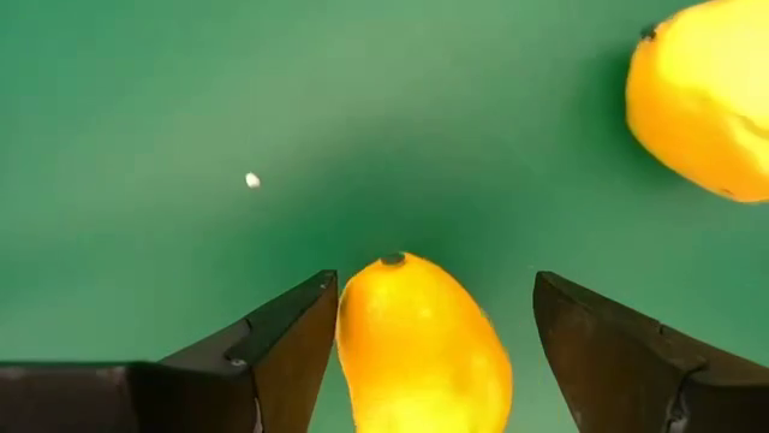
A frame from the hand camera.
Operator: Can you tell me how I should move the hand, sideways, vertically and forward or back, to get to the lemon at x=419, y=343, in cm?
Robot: Looks like 0.2 centimetres left, 0.9 centimetres down and 1.2 centimetres back.
